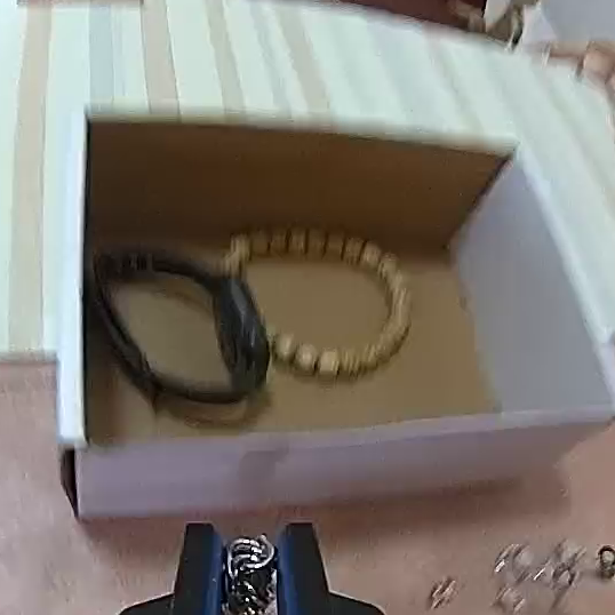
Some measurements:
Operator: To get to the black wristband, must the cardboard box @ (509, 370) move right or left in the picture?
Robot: Left.
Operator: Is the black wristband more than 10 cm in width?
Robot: No.
